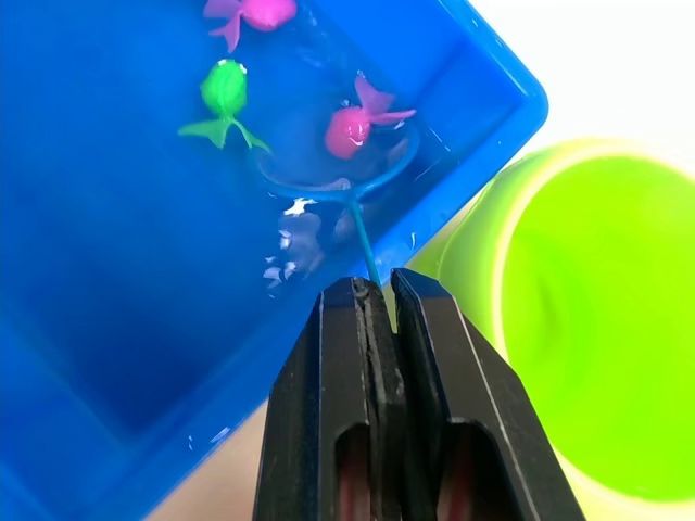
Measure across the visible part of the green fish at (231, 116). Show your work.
True size ~ 3.3 cm
Edge pixels: (221, 148), (246, 72)
Size in pixels = sqrt((246 - 221)**2 + (148 - 72)**2) = 80 px
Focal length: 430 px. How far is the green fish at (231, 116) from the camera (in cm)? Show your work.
Depth = focal length * true size / size in pixels = 430 * 3.3 / 80 = 17.7 cm
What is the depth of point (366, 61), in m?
0.187
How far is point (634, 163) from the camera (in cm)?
13.6
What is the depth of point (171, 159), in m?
0.174
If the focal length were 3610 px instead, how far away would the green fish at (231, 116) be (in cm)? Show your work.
Depth = focal length * true size / size in pixels = 3610 * 3.3 / 80 = 148.9 cm
